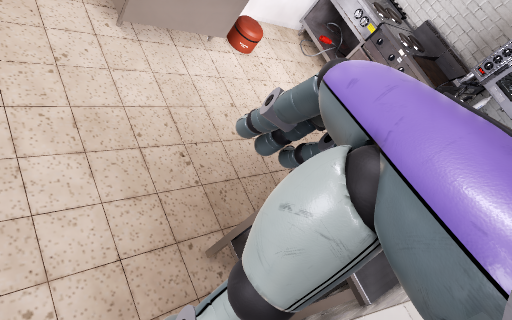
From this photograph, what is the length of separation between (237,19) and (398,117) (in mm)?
3333

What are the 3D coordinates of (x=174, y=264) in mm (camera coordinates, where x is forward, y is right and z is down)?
(1815, -416, 533)

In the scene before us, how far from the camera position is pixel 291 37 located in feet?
13.43

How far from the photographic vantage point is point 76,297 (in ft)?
4.90

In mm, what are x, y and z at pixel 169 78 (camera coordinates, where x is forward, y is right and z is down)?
(2553, -620, -585)

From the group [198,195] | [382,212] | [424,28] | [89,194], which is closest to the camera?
[382,212]

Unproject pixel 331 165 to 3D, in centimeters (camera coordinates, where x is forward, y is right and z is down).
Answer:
(8.4, 1.8, 0.1)

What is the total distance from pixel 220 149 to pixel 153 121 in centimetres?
48.3

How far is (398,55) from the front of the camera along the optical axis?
3.37m

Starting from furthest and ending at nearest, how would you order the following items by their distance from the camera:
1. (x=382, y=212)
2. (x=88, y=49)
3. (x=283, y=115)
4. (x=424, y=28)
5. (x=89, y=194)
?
(x=424, y=28), (x=88, y=49), (x=89, y=194), (x=283, y=115), (x=382, y=212)

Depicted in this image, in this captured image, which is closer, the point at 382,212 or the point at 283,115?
the point at 382,212

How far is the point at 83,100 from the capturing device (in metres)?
2.04

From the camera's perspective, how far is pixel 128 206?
6.056 ft

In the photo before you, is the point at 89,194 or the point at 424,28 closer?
the point at 89,194

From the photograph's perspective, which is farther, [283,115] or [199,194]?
[199,194]

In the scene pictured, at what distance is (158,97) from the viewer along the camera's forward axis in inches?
94.09

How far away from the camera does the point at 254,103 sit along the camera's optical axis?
297.4cm

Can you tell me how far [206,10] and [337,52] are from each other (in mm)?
1986

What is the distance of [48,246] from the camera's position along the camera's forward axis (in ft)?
5.05

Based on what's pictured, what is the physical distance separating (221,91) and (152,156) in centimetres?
94.3

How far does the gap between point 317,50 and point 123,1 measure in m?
2.56

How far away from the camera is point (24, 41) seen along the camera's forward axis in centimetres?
203.6

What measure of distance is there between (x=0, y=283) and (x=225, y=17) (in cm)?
227.9
